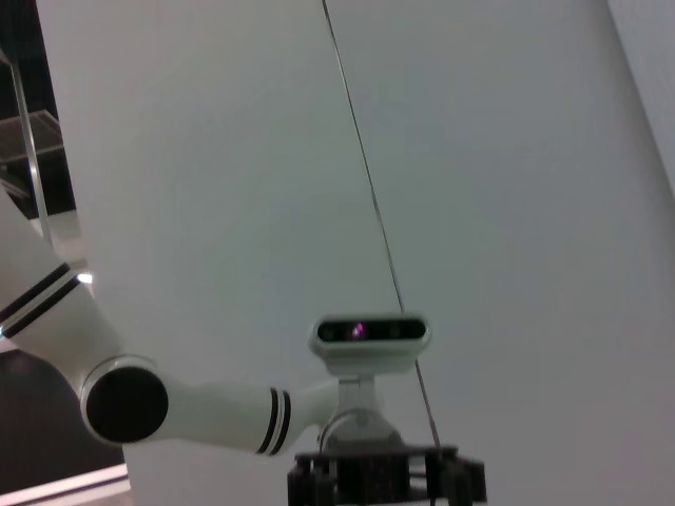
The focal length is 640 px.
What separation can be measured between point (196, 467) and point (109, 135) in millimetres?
455

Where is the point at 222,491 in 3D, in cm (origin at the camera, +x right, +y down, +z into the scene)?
(-15.2, 29.2, 79.7)

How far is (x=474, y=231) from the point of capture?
2.796ft

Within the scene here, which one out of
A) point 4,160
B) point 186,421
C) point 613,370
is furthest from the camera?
point 4,160

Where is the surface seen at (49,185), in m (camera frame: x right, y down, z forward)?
(-1.851, -0.445, 4.042)

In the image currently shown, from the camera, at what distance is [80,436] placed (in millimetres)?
4443

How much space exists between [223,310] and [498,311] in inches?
14.16

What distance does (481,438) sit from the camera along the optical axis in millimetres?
813

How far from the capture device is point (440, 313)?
0.837 meters

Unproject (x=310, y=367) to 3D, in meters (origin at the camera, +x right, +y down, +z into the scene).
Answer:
(-0.044, 0.144, 0.823)

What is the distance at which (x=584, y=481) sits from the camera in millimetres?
806

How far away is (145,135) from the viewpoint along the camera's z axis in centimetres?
87.4

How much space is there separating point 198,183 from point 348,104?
0.230m

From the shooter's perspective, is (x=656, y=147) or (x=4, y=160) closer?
(x=656, y=147)

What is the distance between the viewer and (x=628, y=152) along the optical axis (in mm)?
853

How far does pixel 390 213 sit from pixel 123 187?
36.0 cm

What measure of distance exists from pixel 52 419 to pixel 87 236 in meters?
4.152

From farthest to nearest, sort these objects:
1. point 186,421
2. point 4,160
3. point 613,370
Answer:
point 4,160 → point 613,370 → point 186,421

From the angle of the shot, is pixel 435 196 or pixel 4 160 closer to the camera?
pixel 435 196

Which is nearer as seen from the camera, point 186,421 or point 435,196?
point 186,421

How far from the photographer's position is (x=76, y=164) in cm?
87.0

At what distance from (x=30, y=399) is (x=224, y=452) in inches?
169.18

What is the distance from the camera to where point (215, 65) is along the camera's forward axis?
0.888 metres
